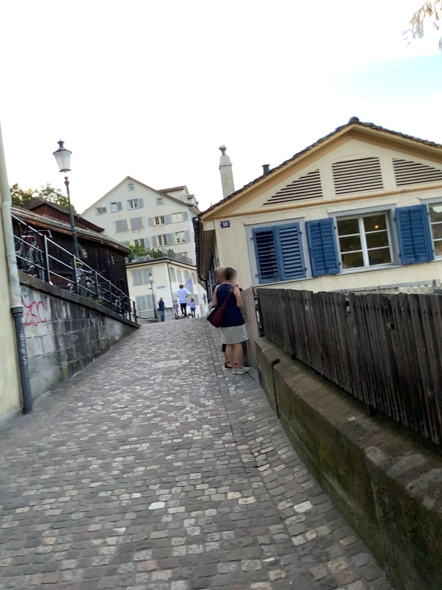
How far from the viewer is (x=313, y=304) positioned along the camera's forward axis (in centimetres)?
331

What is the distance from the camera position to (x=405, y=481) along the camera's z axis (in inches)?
74.3

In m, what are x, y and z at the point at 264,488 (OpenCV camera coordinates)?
(0.30, 1.34, 3.26)

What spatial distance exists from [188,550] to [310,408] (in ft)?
3.60

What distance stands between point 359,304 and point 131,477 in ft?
7.59

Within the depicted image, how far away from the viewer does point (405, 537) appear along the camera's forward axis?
6.15 feet

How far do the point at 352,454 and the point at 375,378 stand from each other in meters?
0.41

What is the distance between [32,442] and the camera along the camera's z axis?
482cm

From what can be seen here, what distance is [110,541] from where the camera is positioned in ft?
9.18

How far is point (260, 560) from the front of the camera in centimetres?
249

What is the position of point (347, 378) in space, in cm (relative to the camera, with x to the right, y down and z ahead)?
(75, 52, 286)

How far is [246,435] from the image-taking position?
438 cm

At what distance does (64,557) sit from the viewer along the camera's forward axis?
2682mm

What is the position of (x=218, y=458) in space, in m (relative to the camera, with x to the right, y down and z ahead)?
(-0.01, 1.36, 3.91)

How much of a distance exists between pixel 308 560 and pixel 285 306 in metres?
2.12

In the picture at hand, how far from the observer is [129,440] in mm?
4598
